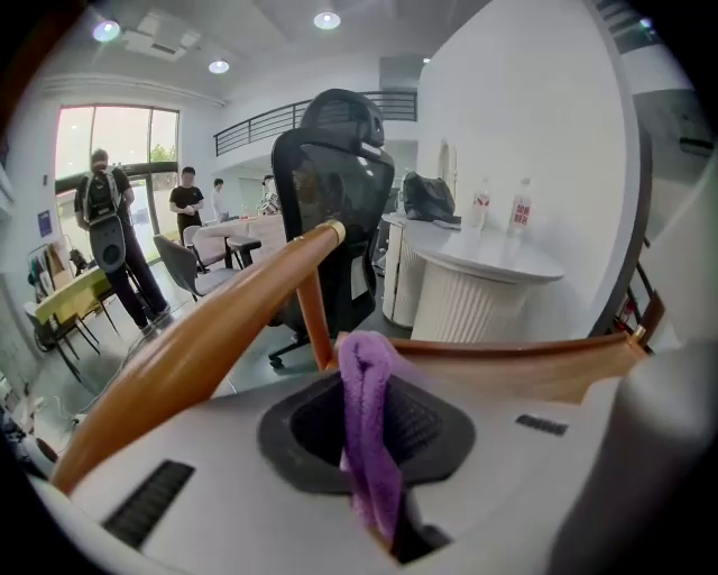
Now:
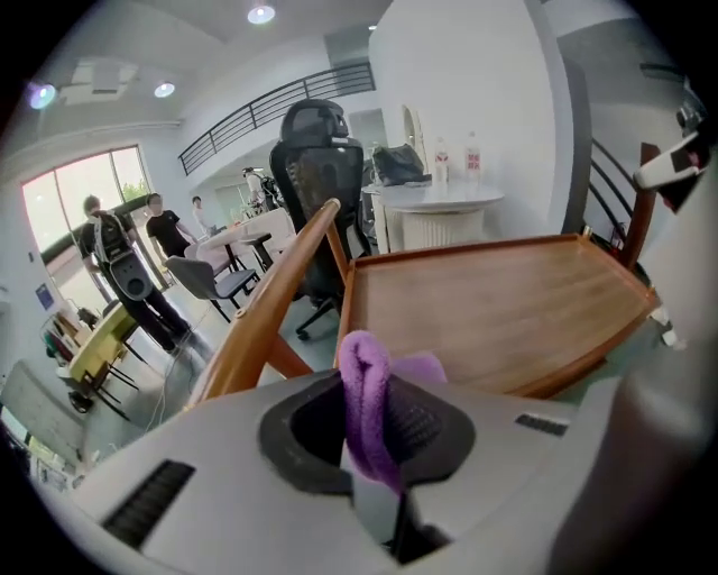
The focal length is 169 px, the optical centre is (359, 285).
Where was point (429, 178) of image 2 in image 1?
[459, 220]
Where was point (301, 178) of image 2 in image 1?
[309, 182]
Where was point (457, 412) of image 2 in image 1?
on the gripper
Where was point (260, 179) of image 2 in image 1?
hidden
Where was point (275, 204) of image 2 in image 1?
hidden
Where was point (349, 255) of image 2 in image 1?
[348, 291]
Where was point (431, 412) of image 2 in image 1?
on the gripper
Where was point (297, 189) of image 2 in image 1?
[301, 195]
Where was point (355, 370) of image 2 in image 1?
on the gripper
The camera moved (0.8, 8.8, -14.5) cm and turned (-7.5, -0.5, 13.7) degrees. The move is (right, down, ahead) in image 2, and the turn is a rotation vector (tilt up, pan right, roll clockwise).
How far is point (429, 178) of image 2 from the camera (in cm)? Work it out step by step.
Match in image 1: (459, 220)
Lens distortion: too large to triangulate
Depth by eye ≈ 88.9 cm
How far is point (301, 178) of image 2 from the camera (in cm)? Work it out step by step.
Match in image 1: (309, 182)
Lens distortion: too large to triangulate
Depth by eye ≈ 48.0 cm
